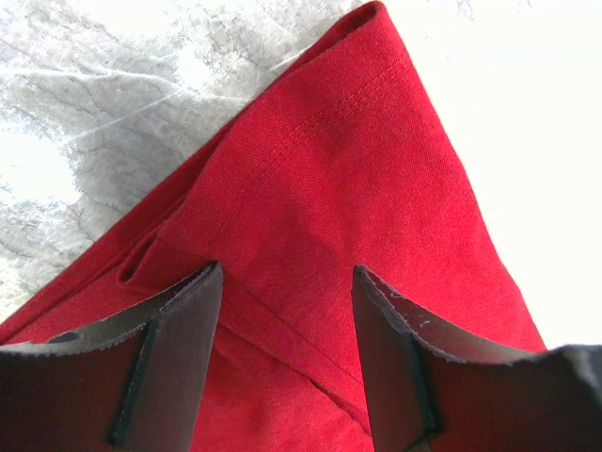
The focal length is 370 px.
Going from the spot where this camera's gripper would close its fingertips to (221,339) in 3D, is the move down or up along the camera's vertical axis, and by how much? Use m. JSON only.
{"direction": "down", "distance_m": 0.034}

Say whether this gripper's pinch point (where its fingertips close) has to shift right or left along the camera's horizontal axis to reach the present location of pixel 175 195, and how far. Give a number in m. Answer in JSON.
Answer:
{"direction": "left", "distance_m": 0.040}

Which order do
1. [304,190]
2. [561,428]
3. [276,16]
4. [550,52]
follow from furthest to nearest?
[550,52]
[304,190]
[276,16]
[561,428]

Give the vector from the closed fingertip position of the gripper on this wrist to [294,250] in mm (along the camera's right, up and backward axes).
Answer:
(4, 8, -17)

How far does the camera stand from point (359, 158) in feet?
0.53

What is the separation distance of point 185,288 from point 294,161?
0.220ft

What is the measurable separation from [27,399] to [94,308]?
97 mm

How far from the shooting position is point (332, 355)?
200 mm

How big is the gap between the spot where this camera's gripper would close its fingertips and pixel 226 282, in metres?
0.03

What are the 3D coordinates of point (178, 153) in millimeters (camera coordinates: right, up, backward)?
(-44, 27, -133)

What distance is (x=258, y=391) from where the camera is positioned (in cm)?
18.7

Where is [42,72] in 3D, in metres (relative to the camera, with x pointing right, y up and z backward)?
(-0.078, 0.047, -0.110)

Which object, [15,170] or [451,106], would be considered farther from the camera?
[451,106]

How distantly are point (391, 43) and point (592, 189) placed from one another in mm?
188

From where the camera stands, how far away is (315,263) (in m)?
0.17

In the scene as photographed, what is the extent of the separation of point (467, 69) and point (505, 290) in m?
0.14

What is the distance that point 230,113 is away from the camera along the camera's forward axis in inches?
5.30

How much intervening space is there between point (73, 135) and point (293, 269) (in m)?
0.10

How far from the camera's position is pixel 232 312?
166 mm

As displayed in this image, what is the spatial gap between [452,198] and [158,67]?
0.479 feet

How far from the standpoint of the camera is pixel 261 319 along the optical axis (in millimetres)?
175

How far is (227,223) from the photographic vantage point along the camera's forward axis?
0.15 metres

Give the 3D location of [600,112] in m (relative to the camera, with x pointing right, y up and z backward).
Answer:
(0.176, 0.068, -0.213)

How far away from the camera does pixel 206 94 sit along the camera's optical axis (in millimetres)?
129

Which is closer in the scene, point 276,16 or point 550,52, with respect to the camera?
point 276,16

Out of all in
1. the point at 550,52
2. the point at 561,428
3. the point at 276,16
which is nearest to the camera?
the point at 561,428
